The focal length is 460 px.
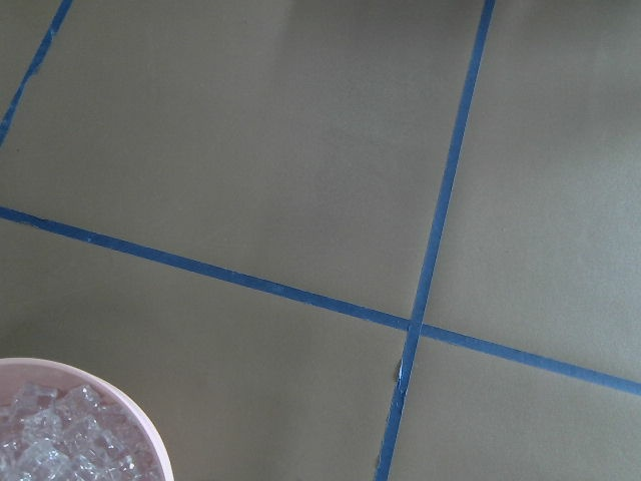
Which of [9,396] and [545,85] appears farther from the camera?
[545,85]

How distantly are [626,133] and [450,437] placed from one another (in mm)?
330

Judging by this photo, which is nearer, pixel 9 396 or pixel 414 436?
pixel 9 396

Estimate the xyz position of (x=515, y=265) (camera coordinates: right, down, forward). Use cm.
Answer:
(17.1, 2.3, 40.9)

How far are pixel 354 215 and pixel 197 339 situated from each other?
0.17m

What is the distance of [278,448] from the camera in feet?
1.20

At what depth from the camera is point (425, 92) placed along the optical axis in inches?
17.52

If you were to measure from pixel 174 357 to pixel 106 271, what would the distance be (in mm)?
94

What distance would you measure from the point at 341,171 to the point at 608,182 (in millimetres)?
250

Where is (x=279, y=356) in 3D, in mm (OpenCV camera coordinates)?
(-35, 97, 383)

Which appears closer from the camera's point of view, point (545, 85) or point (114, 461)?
point (114, 461)

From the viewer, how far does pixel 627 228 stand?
1.383ft

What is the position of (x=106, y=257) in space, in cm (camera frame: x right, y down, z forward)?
(-18.4, 1.5, 39.5)

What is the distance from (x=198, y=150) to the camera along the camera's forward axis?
42.1 centimetres

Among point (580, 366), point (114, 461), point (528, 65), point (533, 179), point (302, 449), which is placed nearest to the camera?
point (114, 461)

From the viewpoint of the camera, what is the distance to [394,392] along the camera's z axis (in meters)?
0.38

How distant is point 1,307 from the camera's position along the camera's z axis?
38.2cm

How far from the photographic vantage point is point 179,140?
0.42 meters

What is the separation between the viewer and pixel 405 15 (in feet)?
1.52

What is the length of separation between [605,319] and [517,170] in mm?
151

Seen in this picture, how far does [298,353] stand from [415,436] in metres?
0.11

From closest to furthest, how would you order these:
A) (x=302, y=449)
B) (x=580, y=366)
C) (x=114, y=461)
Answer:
(x=114, y=461) → (x=302, y=449) → (x=580, y=366)

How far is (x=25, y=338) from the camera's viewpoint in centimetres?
37.7
